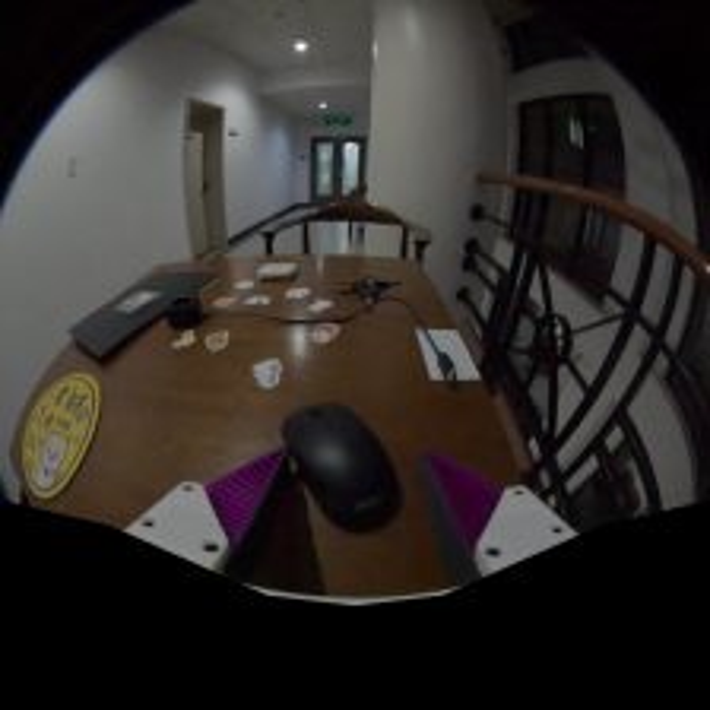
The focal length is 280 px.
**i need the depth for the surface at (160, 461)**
about 7.1 inches

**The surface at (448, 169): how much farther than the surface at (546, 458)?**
about 17.5 inches

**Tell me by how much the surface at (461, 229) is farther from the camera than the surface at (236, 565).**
about 47.3 inches

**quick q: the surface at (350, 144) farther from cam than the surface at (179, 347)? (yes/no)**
yes

